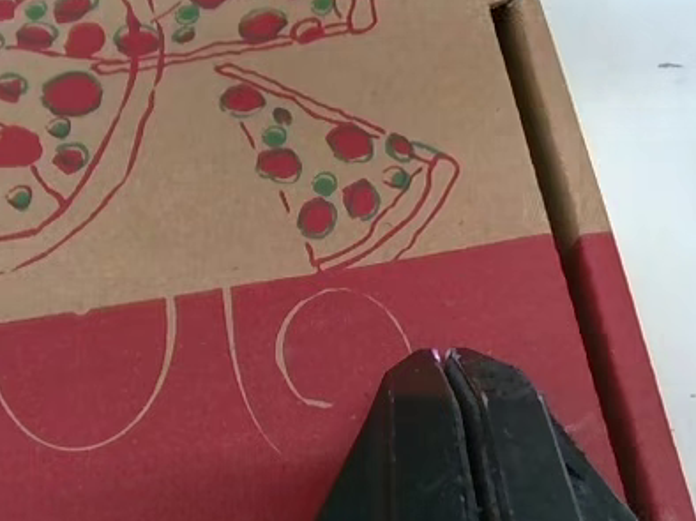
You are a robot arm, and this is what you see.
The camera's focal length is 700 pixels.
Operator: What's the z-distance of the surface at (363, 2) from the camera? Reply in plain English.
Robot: The surface at (363, 2) appears at a camera distance of 135 mm.
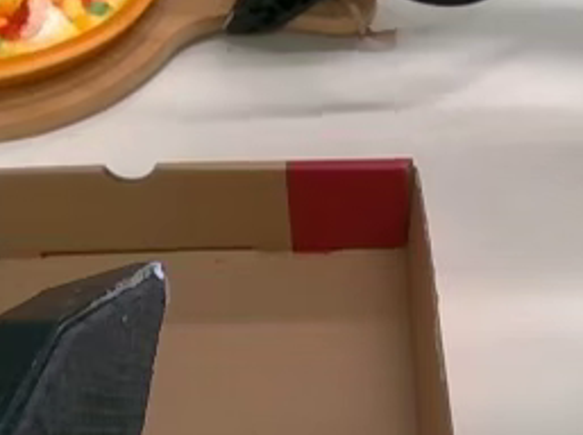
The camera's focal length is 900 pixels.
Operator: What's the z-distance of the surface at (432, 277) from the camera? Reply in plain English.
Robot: The surface at (432, 277) appears at a camera distance of 299 mm.
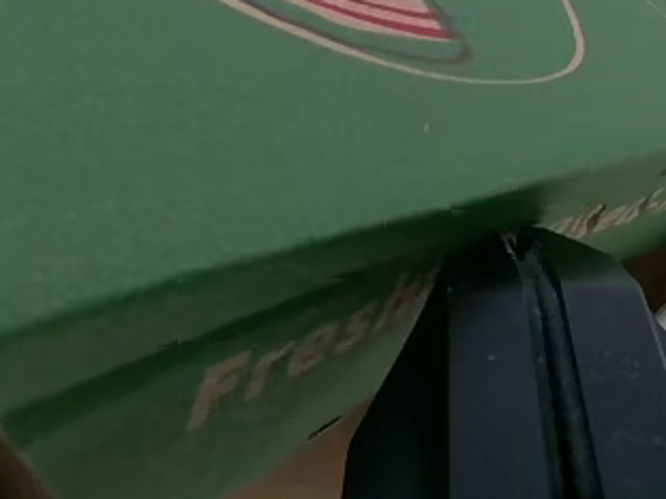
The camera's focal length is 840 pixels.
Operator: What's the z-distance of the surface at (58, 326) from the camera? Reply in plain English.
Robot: The surface at (58, 326) appears at a camera distance of 59 mm.
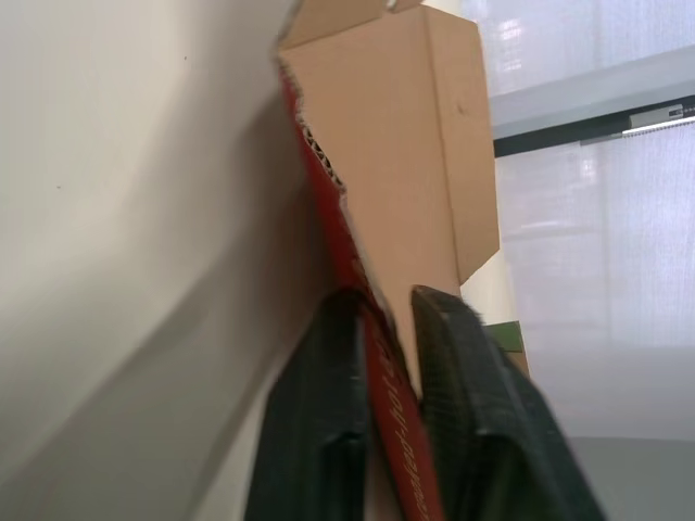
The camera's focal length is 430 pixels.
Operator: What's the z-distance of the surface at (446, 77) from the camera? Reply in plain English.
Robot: The surface at (446, 77) appears at a camera distance of 290 mm.
